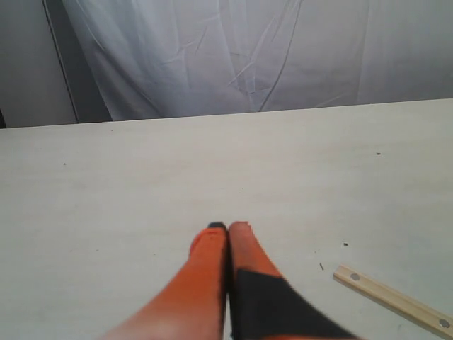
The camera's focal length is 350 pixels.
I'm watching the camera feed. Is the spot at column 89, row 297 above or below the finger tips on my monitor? The spot at column 89, row 297 appears below the finger tips in the image.
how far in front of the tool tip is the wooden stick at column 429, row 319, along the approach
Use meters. 0.129 m along the approach axis.
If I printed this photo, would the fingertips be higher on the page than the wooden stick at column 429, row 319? Yes.
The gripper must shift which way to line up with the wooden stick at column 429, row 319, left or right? Hmm, right.
